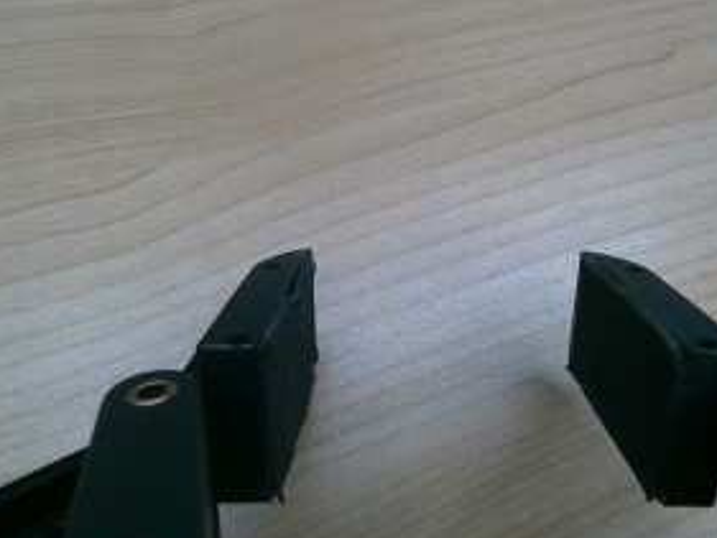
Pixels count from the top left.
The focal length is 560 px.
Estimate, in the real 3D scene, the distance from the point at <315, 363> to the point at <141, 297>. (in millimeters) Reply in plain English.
distance from the point at <315, 363> to the point at <141, 297> is roughly 39mm
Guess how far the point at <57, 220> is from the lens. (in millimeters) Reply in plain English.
From the lens, the point at <57, 220> is about 127mm away.
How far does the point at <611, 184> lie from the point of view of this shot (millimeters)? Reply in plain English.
In camera coordinates, the point at <611, 184> has a depth of 137mm.
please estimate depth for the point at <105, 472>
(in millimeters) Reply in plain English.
The point at <105, 472> has a depth from the camera of 56mm.
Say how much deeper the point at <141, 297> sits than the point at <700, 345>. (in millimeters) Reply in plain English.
Relative to the point at <700, 345>, the point at <141, 297> is further back by 51mm.
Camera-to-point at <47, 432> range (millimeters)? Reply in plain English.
The estimated depth of the point at <47, 432> from the camera is 103mm.
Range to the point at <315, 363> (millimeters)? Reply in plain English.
The depth of the point at <315, 363> is 109mm.
